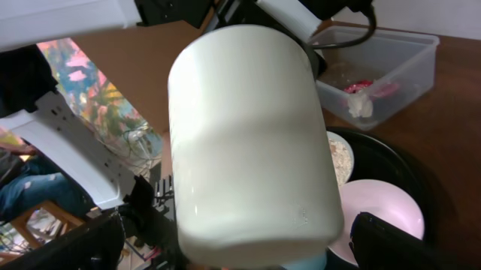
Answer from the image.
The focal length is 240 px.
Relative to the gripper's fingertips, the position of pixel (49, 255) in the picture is lower.
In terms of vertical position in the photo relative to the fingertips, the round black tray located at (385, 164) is further up.
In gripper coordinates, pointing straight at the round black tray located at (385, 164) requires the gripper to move down.
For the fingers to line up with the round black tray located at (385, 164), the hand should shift 24.0 cm right.
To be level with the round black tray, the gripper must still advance 27.3 cm.
